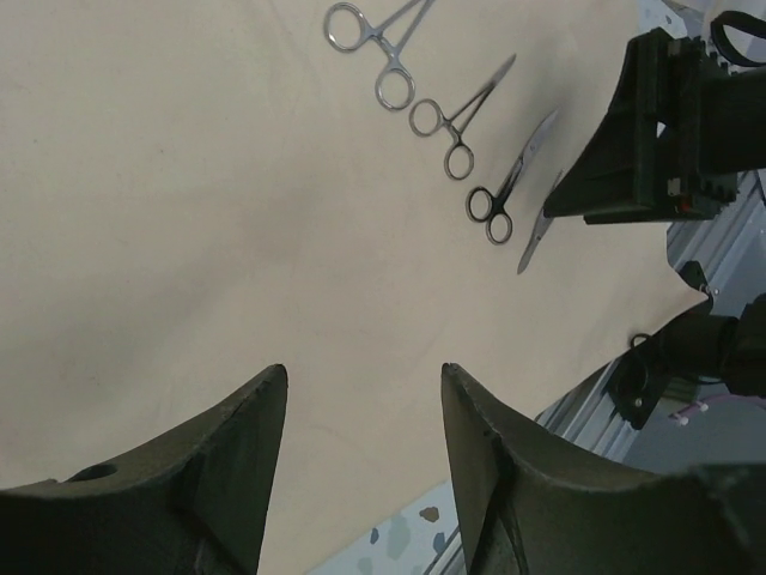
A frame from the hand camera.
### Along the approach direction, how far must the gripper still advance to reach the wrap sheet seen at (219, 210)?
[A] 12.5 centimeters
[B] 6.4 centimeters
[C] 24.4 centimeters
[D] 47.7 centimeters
[A] 12.5 centimeters

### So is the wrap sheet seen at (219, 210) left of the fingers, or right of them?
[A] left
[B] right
[A] left

